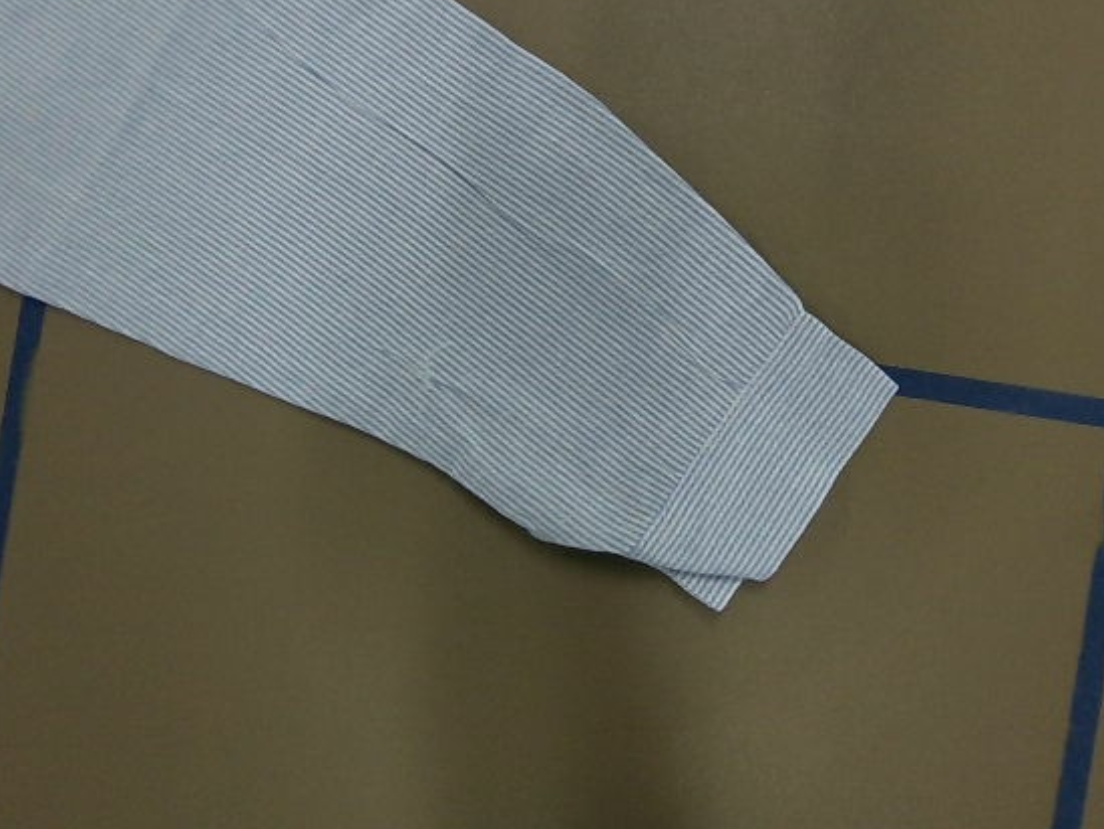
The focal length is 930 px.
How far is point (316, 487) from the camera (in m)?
0.344
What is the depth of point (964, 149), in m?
0.330
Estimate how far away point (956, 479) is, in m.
0.329
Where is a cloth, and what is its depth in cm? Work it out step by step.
Location: (244, 147)
Edges: (294, 402), (475, 16)
Size in the image = sqrt((475 - 294)^2 + (402 - 16)^2) = 426 px
Physical size: about 15.7 cm
Depth = focal length * physical size / size in the image = 930 * 15.7 / 426 = 34.3 cm
